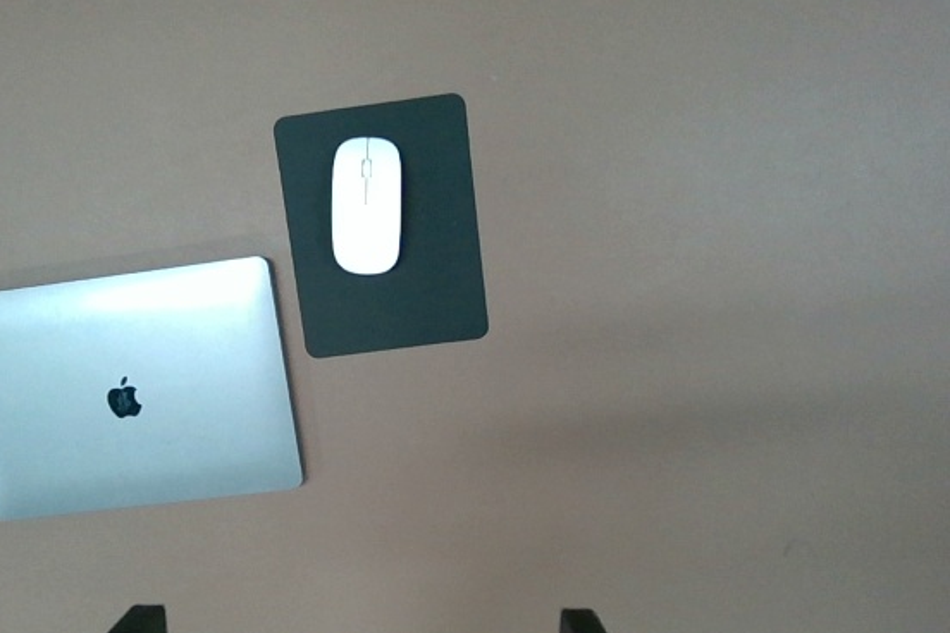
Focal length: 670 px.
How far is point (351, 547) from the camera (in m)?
0.637
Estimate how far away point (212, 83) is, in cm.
56.2
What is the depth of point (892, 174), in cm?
56.5
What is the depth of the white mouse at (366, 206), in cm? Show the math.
Physical size ≈ 11.1 cm
Endpoints: (366, 138), (366, 274)
Size in the image = 274 − 138 = 136 px
Distance = focal length × physical size / size in the image = 670 × 11.1 / 136 = 54.7 cm
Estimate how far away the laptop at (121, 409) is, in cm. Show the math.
Physical size ≈ 21.2 cm
Endpoints: (104, 277), (135, 505)
Size in the image = √((135 − 104)² + (505 − 277)²) = 230 px
Distance = focal length × physical size / size in the image = 670 × 21.2 / 230 = 61.8 cm
